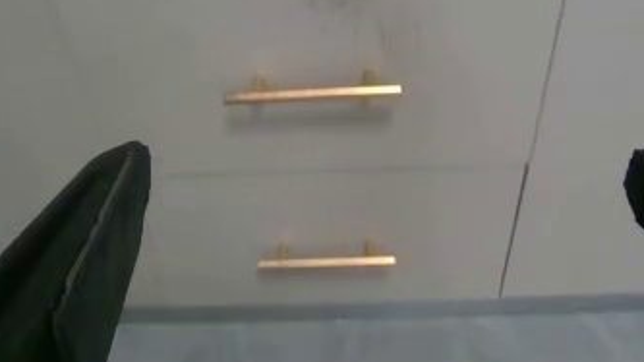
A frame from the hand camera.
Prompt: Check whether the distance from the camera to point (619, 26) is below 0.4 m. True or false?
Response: false

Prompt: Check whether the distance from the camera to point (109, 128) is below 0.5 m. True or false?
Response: false

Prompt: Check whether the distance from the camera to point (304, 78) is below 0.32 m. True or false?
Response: false

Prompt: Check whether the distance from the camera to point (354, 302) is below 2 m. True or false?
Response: true

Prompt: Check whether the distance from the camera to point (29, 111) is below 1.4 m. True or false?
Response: true

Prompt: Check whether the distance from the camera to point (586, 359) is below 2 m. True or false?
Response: true

